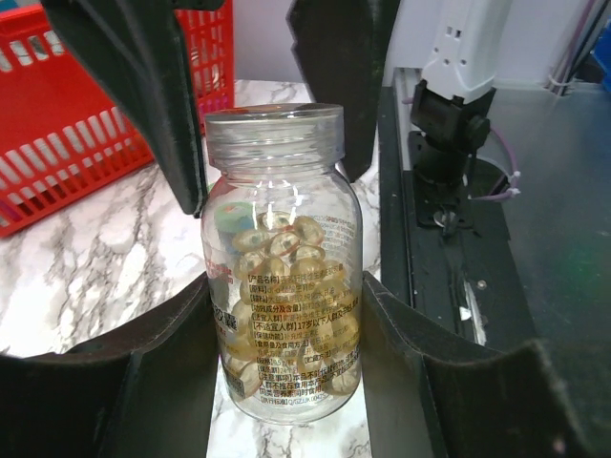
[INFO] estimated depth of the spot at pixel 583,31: 62.0 cm
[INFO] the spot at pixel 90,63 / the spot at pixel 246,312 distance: 8.9 cm
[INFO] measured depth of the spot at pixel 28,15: 33.8 cm
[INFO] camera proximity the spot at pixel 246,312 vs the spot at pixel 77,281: the spot at pixel 246,312
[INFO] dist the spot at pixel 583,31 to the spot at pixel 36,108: 81.0 cm
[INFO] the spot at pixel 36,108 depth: 39.4 cm
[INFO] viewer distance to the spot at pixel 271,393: 11.4 cm
